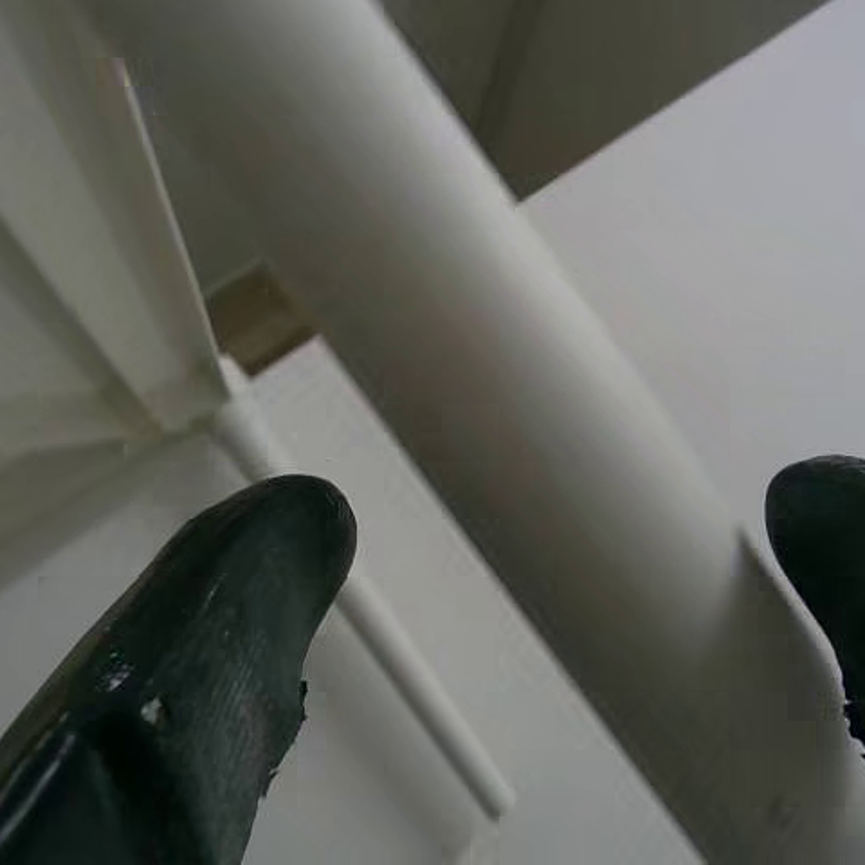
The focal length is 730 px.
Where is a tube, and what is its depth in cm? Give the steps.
Location: (465, 415)
Opposite edges: (433, 487), (620, 355)
Span in the image = sqrt((620 - 433)^2 + (487 - 355)^2) = 229 px
True span ≈ 2.7 cm
Distance = focal length * true span / span in the image = 730 * 2.7 / 229 = 8.6 cm
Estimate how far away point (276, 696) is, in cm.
7.3
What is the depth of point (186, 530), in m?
0.084
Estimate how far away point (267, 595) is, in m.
0.073
